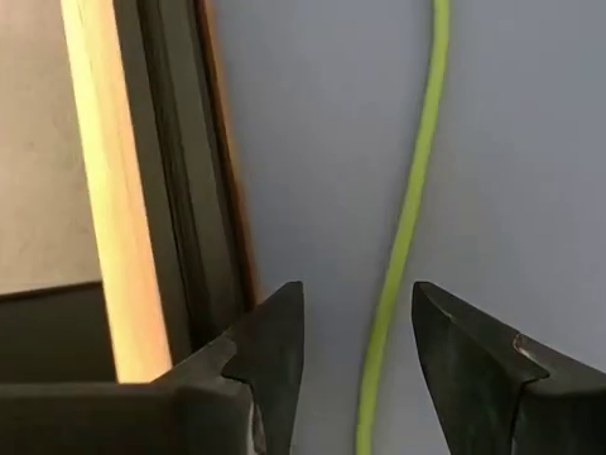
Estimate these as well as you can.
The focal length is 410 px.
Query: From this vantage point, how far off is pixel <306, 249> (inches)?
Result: Close to 4.9 inches.
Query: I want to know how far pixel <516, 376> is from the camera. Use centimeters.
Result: It's 5.9 centimeters away.
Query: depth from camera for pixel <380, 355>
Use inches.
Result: 4.7 inches from the camera.
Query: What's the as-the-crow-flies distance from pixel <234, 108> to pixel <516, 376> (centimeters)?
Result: It comes to 10.6 centimeters.
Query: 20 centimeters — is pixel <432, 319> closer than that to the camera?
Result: yes
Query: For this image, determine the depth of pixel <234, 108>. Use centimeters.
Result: Its depth is about 12.9 centimeters.
